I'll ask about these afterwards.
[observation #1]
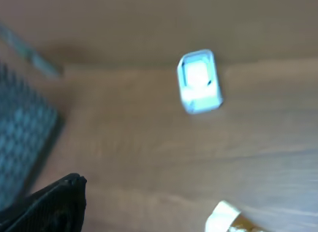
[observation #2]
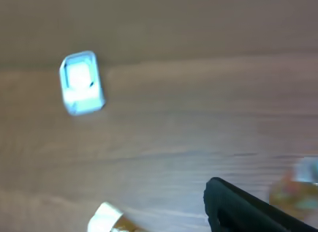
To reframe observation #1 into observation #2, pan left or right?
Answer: Right
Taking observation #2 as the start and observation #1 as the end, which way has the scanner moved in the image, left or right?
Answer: Right
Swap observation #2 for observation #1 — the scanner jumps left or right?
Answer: Right
